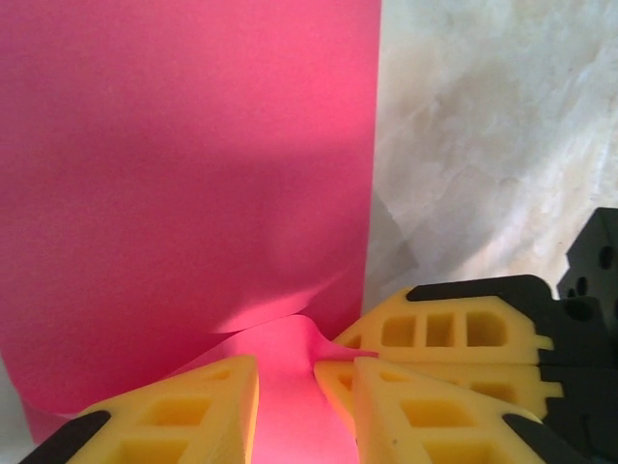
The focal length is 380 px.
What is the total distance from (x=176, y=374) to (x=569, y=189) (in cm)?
23.7

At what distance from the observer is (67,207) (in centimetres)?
7.1

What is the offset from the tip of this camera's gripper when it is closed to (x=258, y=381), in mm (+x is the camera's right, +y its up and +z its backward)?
(-12, -2, 0)

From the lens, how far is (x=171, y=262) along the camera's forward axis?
8.7 cm

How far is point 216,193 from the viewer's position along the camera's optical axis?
0.089m

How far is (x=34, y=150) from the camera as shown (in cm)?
6.5

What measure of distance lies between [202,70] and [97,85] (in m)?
0.021

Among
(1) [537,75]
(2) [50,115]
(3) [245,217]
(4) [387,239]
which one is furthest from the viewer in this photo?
(1) [537,75]

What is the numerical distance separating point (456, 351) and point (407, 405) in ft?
0.105

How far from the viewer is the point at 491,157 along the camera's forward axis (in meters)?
0.160

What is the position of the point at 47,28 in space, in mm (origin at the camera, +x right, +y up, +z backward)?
(-42, 34, -62)

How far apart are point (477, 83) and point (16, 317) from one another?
0.512ft

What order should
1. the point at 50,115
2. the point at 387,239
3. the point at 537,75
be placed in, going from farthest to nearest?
the point at 537,75 > the point at 387,239 > the point at 50,115

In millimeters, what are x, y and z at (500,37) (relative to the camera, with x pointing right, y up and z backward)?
(75, 75, -143)

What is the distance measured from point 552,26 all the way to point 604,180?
0.477 feet

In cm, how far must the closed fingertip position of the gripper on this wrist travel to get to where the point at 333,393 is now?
1.4

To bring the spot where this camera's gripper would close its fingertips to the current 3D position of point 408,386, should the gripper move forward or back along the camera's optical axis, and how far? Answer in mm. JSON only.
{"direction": "back", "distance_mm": 20}

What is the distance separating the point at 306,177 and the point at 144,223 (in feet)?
0.144

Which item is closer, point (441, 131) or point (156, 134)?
point (156, 134)

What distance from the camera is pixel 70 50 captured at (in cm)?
6.5

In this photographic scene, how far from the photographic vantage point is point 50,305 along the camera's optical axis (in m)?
0.074

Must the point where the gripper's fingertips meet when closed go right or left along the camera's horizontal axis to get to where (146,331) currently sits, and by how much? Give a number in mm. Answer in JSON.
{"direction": "left", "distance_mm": 37}

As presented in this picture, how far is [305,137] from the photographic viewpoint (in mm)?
100

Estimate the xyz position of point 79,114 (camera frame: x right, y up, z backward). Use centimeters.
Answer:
(-4.0, 2.2, -6.8)

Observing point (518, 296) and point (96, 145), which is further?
point (518, 296)

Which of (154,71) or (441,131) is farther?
(441,131)

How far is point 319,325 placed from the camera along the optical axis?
121 millimetres
